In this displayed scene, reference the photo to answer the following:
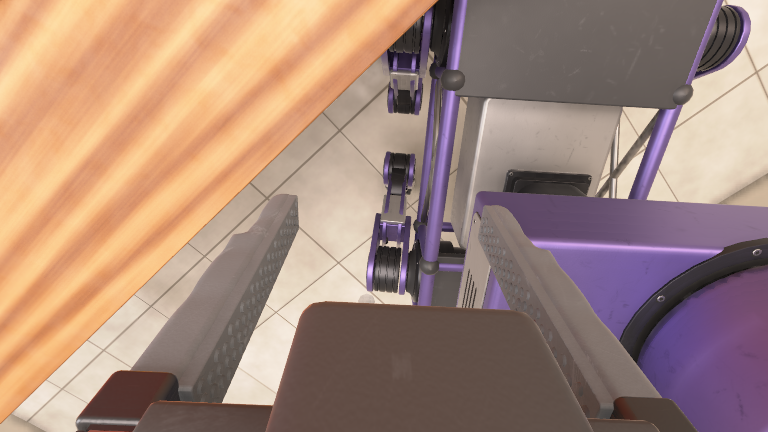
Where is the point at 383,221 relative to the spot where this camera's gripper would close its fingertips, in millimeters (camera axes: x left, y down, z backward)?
(4, 10, -576)

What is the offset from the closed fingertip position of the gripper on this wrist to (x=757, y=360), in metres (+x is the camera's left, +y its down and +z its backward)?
(-0.180, 0.070, -0.017)

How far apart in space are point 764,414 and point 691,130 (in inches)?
47.95

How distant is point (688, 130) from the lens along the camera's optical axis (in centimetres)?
109.8

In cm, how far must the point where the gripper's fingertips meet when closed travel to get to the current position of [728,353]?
19.2

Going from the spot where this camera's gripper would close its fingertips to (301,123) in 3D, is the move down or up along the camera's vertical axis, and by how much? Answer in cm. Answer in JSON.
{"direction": "up", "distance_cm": 8.7}

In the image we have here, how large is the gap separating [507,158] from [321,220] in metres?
0.767

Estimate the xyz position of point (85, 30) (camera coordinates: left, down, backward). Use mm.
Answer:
(254, -158, -322)

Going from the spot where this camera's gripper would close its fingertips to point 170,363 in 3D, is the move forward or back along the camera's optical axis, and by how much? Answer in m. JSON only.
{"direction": "back", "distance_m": 0.091}

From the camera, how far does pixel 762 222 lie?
0.265m

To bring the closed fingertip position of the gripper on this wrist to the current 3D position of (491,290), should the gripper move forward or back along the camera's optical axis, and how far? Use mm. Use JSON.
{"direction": "forward", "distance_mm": 72}

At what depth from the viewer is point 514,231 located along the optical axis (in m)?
0.143

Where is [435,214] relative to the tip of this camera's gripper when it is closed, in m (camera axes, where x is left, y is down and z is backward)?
(-0.076, -0.003, -0.406)

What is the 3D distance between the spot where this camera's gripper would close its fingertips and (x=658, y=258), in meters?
0.172

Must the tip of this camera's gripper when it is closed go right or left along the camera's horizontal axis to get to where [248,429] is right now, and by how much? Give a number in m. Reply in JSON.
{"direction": "left", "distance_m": 0.023}

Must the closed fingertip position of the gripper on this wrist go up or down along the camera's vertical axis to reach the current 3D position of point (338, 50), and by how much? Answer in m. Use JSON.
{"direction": "up", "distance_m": 0.144}

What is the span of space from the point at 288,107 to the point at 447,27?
0.274 meters

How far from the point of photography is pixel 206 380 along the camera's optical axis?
0.080 m

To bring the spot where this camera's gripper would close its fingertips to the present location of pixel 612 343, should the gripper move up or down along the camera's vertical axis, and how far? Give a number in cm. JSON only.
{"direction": "down", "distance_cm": 3.0}

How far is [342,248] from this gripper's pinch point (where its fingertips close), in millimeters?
1114
